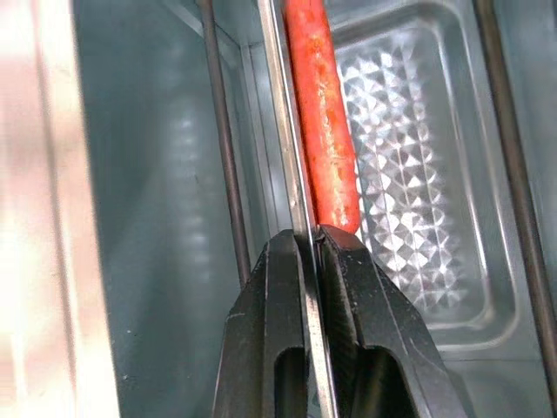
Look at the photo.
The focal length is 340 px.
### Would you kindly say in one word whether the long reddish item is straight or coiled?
Straight

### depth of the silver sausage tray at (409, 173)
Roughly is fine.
0.29 meters

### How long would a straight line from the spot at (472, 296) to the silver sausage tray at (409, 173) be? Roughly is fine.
0.11 meters

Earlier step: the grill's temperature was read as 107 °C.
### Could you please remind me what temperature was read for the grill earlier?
The grill's temperature was read as 107 °C.

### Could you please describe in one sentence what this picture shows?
A black gripper is seen from above next to a red sausage, with a shiny silver tray with a raised diamond pattern and some metal rods around it.

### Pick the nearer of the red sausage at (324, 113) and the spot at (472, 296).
The red sausage at (324, 113)

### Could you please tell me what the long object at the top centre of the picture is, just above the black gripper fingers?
A red sausage

